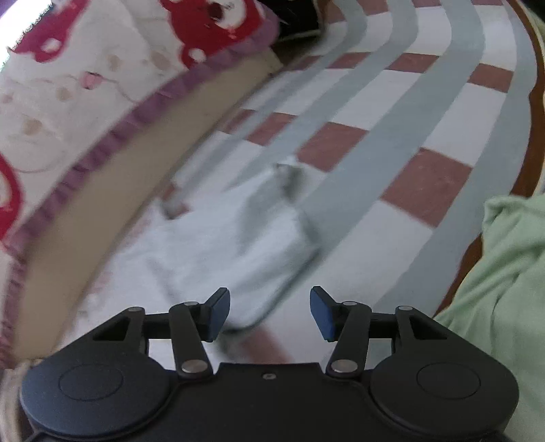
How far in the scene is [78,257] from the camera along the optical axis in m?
0.45

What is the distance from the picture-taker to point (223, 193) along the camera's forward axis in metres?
0.31

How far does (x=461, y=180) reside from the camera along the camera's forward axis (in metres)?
0.15

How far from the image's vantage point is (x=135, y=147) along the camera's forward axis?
0.41 meters

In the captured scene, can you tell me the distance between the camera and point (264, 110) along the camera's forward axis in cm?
38.6

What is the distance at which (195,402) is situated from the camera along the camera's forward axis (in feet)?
0.15

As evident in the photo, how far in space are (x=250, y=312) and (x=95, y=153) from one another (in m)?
0.41

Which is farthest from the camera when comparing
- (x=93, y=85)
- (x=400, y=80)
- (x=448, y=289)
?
(x=93, y=85)

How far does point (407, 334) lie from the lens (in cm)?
6.8

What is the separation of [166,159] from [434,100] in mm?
454

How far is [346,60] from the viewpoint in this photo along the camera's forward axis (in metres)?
0.34

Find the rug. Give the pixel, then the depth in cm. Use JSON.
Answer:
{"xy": [426, 143], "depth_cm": 18.0}

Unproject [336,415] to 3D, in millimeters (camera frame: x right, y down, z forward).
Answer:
(14, 36, 41)

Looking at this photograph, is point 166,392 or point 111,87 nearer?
point 166,392

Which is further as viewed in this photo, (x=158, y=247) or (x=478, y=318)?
(x=158, y=247)

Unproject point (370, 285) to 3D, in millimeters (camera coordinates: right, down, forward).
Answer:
(65, 31, 154)

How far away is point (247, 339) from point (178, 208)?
0.835ft

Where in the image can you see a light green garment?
(504,279)

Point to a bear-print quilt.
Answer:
[68, 78]

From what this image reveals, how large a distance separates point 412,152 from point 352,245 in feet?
0.33
